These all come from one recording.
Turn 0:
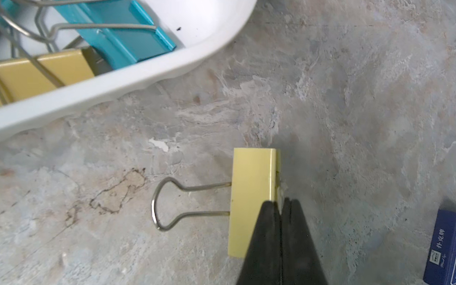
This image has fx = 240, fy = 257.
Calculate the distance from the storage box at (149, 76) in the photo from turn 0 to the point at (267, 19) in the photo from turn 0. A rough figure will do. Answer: 11 centimeters
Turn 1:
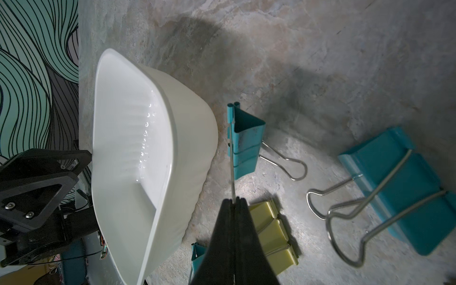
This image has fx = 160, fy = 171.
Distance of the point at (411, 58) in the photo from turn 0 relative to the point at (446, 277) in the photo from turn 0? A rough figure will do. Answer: 18 centimeters
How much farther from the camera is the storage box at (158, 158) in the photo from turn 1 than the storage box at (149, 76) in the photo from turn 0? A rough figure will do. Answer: 12 centimeters
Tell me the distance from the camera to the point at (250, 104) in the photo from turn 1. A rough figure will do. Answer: 14 centimeters
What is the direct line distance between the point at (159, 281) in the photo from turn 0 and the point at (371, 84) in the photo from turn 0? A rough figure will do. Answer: 20 centimeters
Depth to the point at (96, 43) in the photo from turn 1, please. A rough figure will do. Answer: 35 centimeters
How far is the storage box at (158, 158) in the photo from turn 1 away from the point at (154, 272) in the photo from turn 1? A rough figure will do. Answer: 19 centimeters
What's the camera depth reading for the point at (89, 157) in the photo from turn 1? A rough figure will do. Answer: 22 centimeters
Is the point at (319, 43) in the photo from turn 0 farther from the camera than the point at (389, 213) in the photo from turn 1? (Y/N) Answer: Y
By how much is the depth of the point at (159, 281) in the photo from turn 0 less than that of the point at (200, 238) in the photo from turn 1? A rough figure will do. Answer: 4 centimeters
